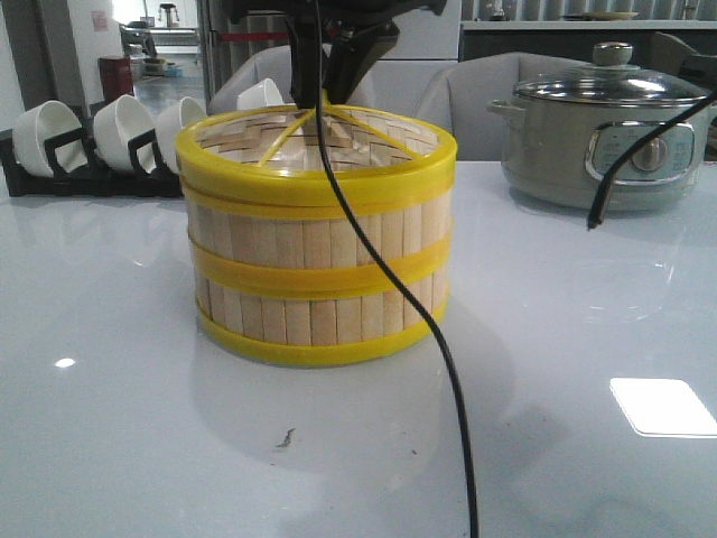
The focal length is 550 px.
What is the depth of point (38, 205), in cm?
76.6
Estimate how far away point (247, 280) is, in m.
0.382
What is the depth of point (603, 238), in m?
0.639
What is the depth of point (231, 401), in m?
0.371
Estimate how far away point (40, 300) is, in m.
0.500
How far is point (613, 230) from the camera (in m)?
0.660
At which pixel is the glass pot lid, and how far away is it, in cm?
(614, 77), 69.7 cm
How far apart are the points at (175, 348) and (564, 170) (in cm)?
49.3
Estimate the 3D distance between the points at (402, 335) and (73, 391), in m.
0.235
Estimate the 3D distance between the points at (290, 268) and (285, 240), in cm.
2.0
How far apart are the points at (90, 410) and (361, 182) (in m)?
0.232
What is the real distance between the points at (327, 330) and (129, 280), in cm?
25.5
